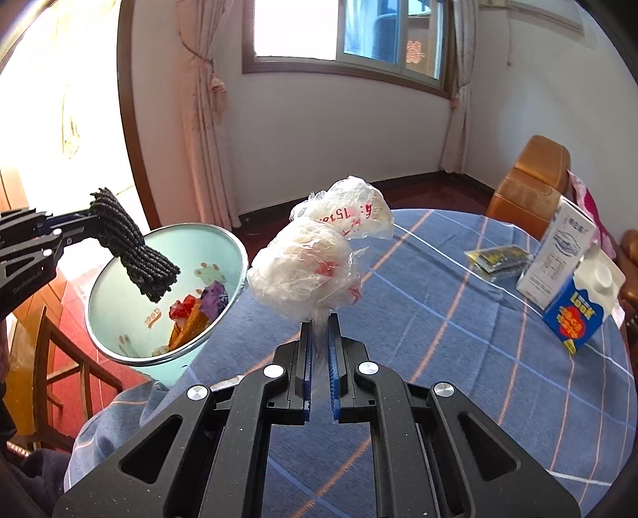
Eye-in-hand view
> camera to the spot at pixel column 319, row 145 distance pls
Depth: 52.1 inches.
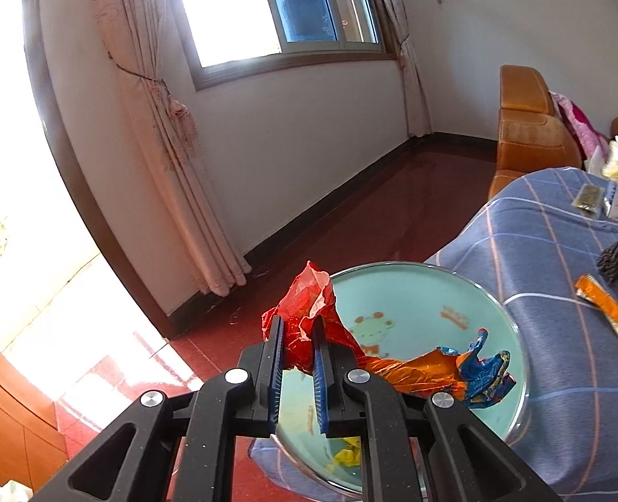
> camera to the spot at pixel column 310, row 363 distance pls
Depth: 3.9 inches.
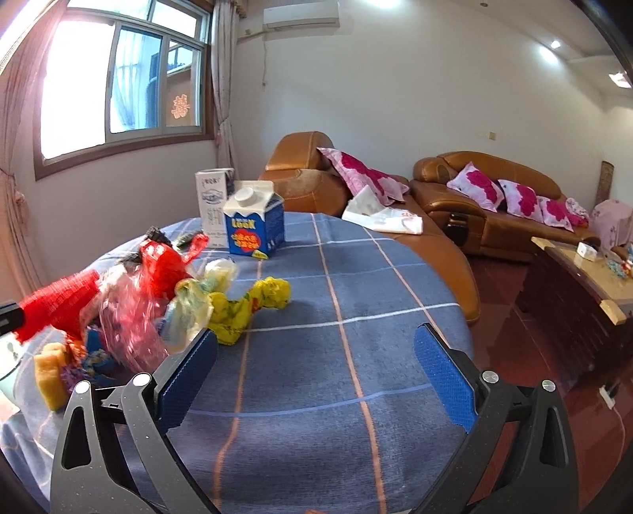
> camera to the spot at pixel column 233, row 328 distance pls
Depth: 8.1 inches.
